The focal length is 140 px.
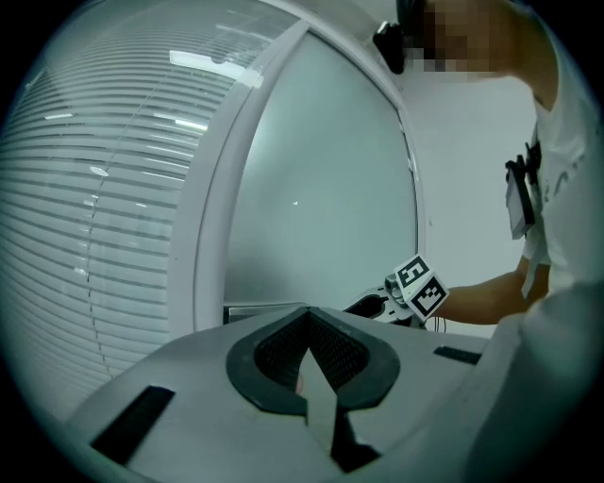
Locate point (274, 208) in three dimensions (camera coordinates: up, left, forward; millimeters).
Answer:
(58, 55, 260)

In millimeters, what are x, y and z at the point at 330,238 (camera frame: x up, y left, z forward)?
(4, -64, 333)

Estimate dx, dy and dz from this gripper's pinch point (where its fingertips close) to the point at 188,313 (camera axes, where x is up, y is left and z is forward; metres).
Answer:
(-0.039, 0.152, 0.028)

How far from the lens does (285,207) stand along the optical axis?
273mm

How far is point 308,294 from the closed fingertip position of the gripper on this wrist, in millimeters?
197

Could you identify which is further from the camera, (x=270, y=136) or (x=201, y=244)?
(x=270, y=136)

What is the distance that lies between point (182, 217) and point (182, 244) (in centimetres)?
3.3

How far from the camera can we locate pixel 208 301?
5.98 inches

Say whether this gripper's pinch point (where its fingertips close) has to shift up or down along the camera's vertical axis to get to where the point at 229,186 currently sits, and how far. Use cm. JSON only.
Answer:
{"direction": "up", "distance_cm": 12.5}

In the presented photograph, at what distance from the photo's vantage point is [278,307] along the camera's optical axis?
252mm

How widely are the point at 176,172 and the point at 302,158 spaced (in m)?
0.244

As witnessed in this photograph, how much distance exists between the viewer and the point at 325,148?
13.17 inches

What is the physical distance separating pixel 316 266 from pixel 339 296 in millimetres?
113

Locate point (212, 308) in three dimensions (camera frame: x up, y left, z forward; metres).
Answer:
(-0.087, 0.116, 0.155)

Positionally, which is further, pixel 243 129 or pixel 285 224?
pixel 285 224

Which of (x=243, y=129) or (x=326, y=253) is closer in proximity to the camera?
(x=243, y=129)

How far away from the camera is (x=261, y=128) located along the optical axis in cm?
24.3

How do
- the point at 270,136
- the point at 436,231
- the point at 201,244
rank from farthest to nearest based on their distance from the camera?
the point at 436,231
the point at 270,136
the point at 201,244

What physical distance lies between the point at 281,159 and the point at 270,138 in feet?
0.176

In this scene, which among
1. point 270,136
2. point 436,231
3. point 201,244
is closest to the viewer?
point 201,244

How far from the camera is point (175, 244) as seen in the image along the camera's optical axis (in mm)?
137

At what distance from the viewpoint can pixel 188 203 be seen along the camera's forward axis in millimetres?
144

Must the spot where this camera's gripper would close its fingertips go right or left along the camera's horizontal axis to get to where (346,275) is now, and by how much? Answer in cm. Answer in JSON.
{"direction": "right", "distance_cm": 10.5}

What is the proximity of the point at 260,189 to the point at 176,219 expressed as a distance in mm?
148

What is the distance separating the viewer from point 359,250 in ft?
1.280

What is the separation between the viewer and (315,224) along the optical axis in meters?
0.310

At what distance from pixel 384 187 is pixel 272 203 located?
0.462 metres
